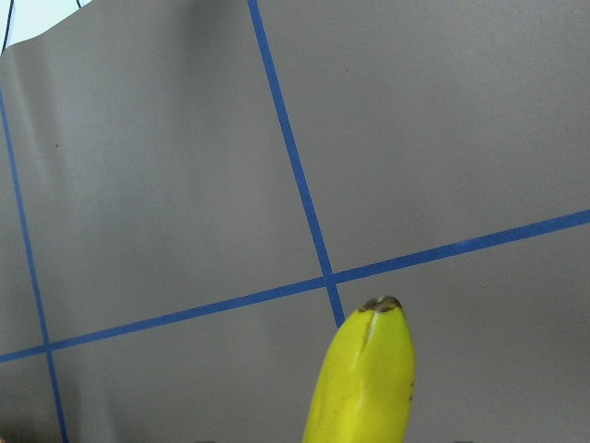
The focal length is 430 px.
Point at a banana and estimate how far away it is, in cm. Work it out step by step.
Pixel: (361, 401)
Edge pixels: (322, 364), (413, 383)
Size in pixels = sqrt((413 - 322)^2 + (383 - 364)^2) = 93 px
Physical size ≈ 3.8 cm
Depth = focal length * physical size / size in pixels = 430 * 3.8 / 93 = 17.6 cm
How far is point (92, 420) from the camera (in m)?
0.524
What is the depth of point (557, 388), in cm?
33.6
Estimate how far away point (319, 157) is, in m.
0.414
